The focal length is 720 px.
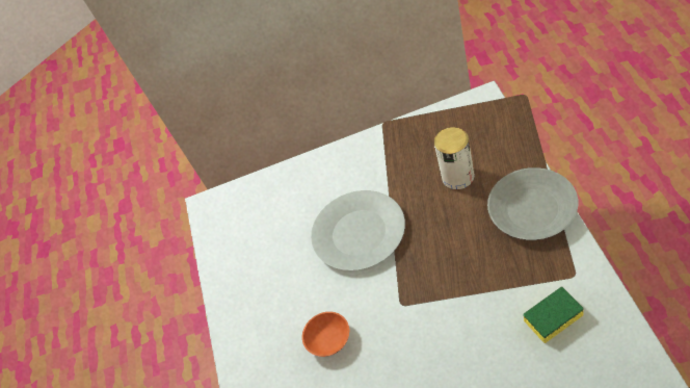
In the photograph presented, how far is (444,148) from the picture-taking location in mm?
1362

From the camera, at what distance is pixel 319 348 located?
130.2cm

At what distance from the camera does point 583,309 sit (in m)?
1.20

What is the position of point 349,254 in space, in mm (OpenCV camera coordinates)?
(9, 118, 1413)

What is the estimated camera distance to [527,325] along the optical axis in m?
1.23

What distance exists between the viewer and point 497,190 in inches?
55.01

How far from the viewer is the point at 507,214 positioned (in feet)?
4.51

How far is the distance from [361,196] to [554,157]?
1.21 metres

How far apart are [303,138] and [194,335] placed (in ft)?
2.84

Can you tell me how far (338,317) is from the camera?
1.32 metres

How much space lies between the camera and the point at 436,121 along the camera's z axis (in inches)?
62.01

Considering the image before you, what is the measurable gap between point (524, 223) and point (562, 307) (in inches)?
8.08

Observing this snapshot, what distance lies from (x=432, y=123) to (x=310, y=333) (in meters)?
0.55

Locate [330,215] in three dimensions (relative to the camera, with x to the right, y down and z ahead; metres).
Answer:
(-0.028, 0.045, 1.473)

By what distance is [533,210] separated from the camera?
1368 mm

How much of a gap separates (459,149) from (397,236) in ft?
0.68

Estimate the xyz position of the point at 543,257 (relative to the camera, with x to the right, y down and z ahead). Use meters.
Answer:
(0.367, 0.117, 1.305)

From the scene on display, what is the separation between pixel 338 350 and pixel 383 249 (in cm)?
22.6
